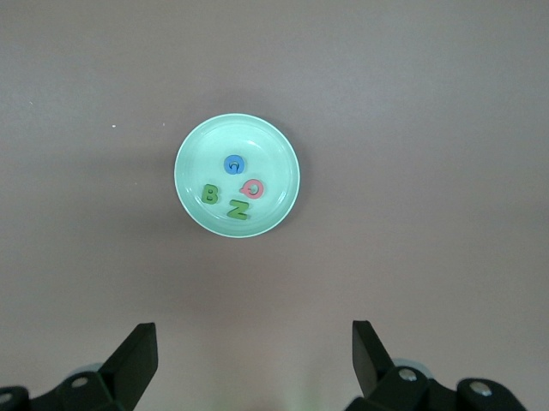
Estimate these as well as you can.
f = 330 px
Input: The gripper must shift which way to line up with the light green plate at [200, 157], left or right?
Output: Left.
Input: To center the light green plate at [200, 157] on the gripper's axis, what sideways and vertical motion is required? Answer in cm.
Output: Left by 10.9 centimeters, up by 9.6 centimeters.
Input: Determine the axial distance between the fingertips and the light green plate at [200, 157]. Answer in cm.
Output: About 38.9 centimeters.
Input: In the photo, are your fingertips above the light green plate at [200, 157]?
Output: No.
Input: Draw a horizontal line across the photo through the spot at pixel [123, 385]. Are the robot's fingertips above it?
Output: Yes.
